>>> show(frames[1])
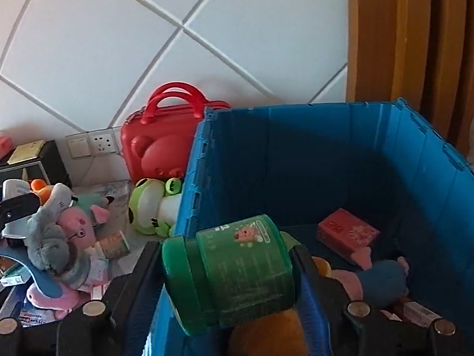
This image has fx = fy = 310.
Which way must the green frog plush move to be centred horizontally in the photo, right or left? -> Right.
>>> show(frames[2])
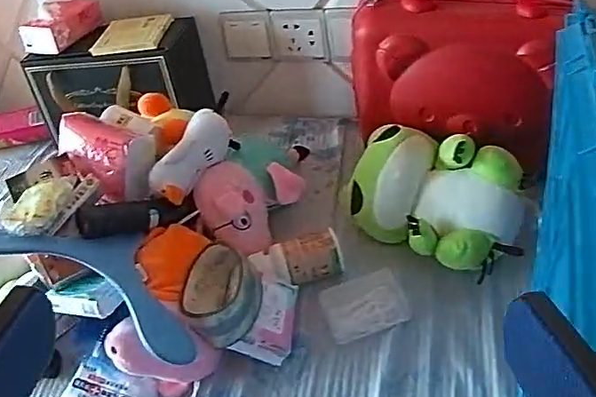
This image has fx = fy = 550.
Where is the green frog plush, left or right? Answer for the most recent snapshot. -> Right.
